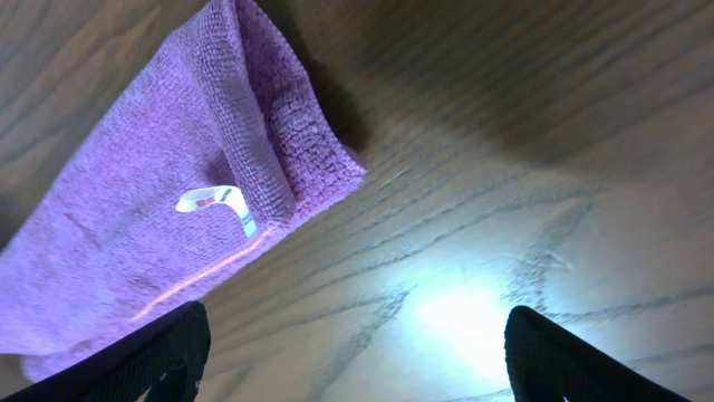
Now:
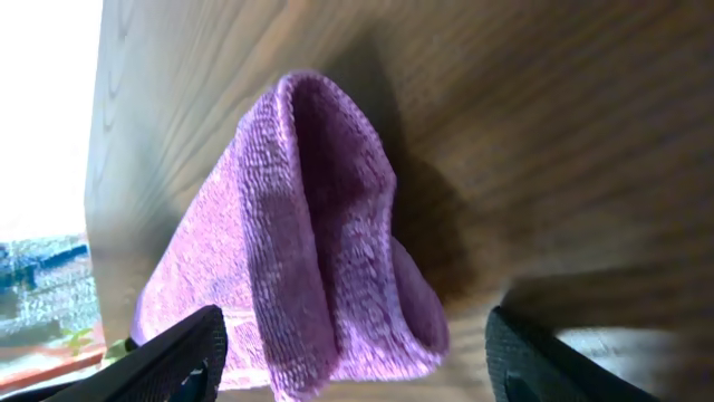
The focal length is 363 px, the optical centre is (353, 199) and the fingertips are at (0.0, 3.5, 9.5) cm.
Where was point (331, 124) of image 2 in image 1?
[251, 38]
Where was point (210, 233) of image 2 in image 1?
[120, 163]
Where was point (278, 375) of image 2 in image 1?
[264, 209]
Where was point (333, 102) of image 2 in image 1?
[253, 18]
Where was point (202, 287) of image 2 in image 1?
[111, 225]
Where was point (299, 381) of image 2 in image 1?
[280, 210]
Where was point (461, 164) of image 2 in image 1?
[350, 60]
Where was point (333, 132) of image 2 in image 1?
[252, 44]
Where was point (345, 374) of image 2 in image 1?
[301, 212]
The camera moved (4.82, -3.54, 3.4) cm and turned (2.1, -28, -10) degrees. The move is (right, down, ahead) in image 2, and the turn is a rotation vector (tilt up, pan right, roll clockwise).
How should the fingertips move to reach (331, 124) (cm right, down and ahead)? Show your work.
In image 1: (251, 38)
Lens distortion: small
Without the rotation = (251, 38) rotated by (-2.1, 28, 10) degrees = (460, 54)
Parallax in x = 460 - 331 = 129 px
Pixels from centre = 460 - 353 = 107 px
Depth = (focal length × move right - pixels from centre × move ahead) / parallax = (363 × 4.82 - 107 × 3.4) / 129 = (1749.66 - 363.8) / 129 = 1385.86 / 129 = 10.7 cm
Right of the camera = (x - centre x) × depth / focal length = (331 - 353) × 10.7 / 363 = -0.6 cm
Down from the camera = (y - centre y) × depth / focal length = (124 - 199) × 10.7 / 363 = -2.2 cm
Offset = (right, down, depth) - fingertips = (-0.6, -2.2, 10.7) - (0.0, 3.5, 9.5) = (-0.6, -5.7, 1.2) cm
Would closing now pinch that exact spot? no
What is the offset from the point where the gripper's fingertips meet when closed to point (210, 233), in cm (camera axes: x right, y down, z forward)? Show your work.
In image 1: (120, 163)
Lens distortion: small
Without the rotation = (120, 163) rotated by (-2.1, 28, 10) degrees = (330, 161)
Parallax in x = 330 - 210 = 120 px
Pixels from centre = 330 - 353 = -23 px
Depth = (focal length × move right - pixels from centre × move ahead) / parallax = (363 × 4.82 - (-23) × 3.4) / 120 = (1749.66 - (-78.2)) / 120 = 1827.86 / 120 = 15.2 cm
Right of the camera = (x - centre x) × depth / focal length = (210 - 353) × 15.2 / 363 = -6.0 cm
Down from the camera = (y - centre y) × depth / focal length = (233 - 199) × 15.2 / 363 = 1.4 cm
Offset = (right, down, depth) - fingertips = (-6.0, 1.4, 15.2) - (0.0, 3.5, 9.5) = (-6.0, -2.1, 5.7) cm
Would closing now pinch that exact spot? no
